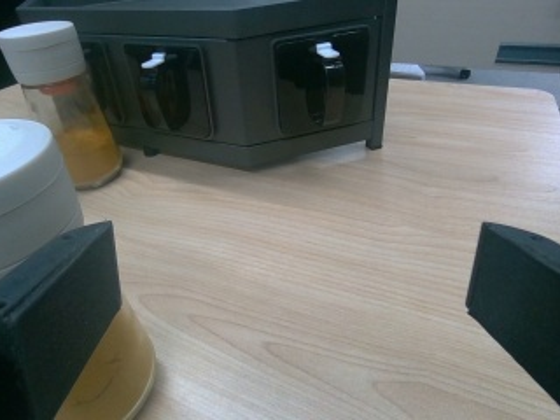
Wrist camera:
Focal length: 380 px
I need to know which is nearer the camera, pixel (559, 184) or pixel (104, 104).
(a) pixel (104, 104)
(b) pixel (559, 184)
b

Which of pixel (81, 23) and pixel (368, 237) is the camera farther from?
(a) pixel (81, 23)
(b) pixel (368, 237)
a

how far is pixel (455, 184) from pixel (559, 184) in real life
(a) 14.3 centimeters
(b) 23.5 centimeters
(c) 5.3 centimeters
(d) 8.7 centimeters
d

